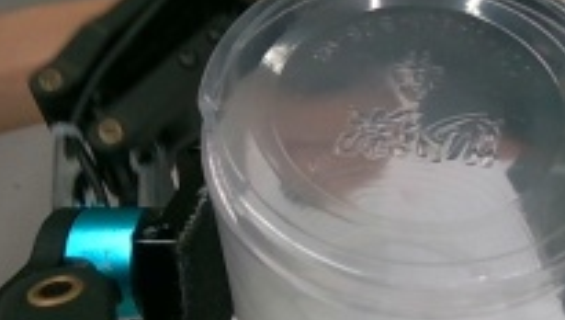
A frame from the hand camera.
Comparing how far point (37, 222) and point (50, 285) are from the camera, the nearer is point (50, 285).
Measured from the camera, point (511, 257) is 65mm away.
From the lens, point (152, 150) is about 133mm away.
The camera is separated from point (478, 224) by 68mm.
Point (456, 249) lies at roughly 66mm from the camera.
